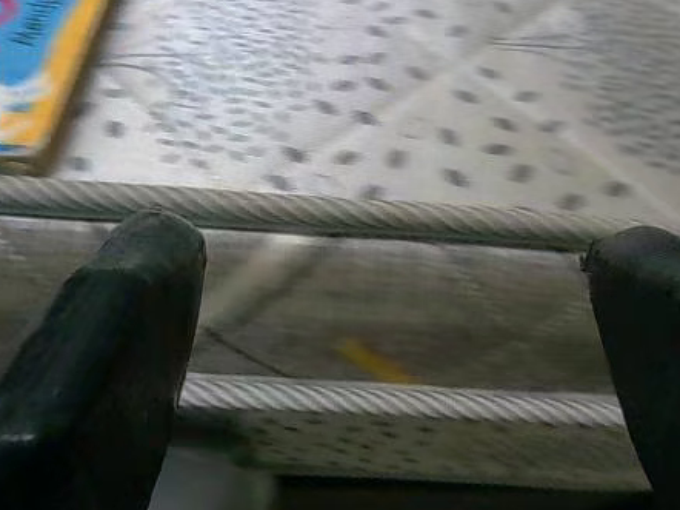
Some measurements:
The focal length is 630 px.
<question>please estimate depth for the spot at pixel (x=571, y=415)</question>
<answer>8.5 in</answer>
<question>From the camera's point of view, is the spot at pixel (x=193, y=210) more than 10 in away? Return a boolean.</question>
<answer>false</answer>
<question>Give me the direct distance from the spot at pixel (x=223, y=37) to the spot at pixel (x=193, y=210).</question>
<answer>3.2 in</answer>
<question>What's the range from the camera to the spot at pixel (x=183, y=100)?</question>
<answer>8.4 in</answer>
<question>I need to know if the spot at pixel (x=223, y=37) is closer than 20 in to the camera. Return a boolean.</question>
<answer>true</answer>
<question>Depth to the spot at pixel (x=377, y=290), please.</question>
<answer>7.5 in</answer>
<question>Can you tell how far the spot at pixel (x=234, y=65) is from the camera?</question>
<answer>8.8 in</answer>
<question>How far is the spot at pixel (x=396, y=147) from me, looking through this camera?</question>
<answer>8.2 in</answer>
